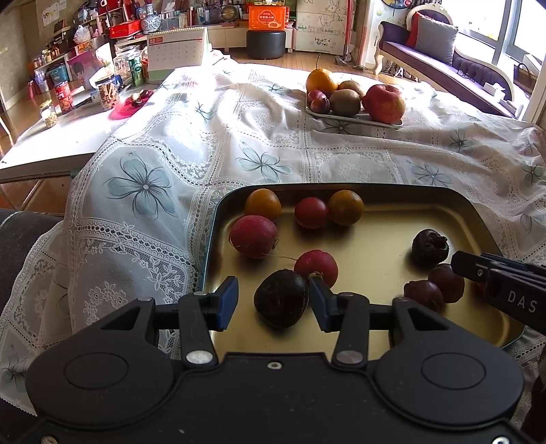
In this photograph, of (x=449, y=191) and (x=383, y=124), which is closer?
(x=449, y=191)

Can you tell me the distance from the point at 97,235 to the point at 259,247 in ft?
0.46

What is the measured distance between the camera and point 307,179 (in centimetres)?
34.8

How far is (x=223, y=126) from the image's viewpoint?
1.236 ft

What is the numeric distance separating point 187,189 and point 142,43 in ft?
10.32

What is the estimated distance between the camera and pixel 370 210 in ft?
0.94

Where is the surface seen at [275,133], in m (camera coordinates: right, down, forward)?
(-0.001, -0.151, 0.413)

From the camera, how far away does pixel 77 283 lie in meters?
0.16

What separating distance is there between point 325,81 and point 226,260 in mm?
410

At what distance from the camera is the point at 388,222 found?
278 mm

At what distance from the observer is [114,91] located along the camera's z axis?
74.2 cm

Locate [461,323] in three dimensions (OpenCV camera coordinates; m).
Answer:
(0.188, 0.102, 0.193)

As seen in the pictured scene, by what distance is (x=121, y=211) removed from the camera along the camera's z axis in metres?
0.19

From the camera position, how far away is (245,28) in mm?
2151

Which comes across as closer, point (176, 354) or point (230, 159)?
point (176, 354)

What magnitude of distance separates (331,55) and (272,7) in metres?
0.92

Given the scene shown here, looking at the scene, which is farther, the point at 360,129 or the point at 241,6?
the point at 241,6

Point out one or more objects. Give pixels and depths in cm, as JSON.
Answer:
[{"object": "dark round fruit", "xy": [281, 298], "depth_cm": 18.0}, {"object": "larger radish", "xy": [253, 236], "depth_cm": 22.2}, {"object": "orange fruit", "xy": [262, 205], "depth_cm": 25.3}, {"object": "red tomato", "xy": [311, 212], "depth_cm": 25.4}, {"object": "gold tray", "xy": [382, 236], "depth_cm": 26.5}, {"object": "red radish", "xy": [316, 267], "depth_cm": 19.8}]
